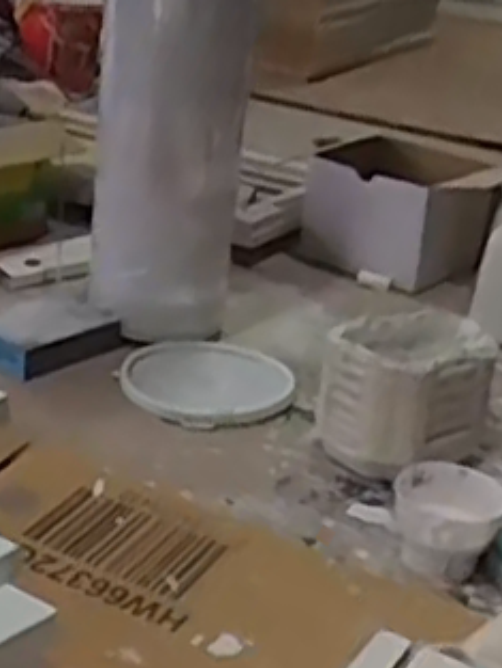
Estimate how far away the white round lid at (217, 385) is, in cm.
90.1
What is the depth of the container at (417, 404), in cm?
81.7
